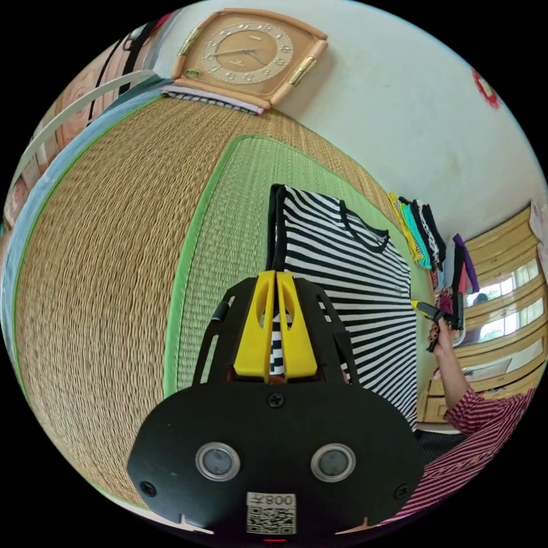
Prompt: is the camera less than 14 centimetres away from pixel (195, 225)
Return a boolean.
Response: false

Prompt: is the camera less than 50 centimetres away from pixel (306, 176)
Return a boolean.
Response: true

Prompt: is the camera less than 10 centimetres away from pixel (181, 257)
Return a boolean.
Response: false

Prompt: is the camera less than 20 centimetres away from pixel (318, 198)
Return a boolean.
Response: false

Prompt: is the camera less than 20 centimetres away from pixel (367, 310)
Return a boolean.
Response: false

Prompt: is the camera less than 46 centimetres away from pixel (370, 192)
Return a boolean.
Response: false

